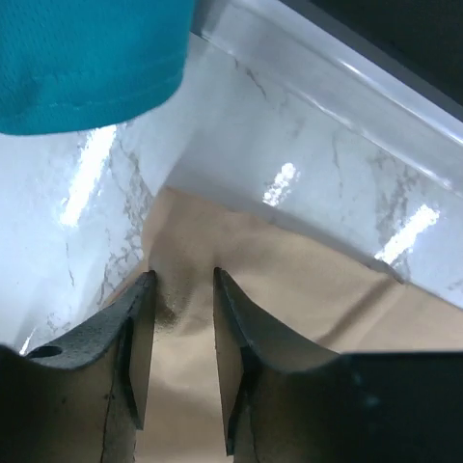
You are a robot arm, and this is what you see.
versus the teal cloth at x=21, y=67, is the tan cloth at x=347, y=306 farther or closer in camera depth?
Farther
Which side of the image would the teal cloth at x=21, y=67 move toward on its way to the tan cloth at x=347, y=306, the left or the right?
Right
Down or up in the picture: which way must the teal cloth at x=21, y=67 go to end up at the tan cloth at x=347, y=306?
Down
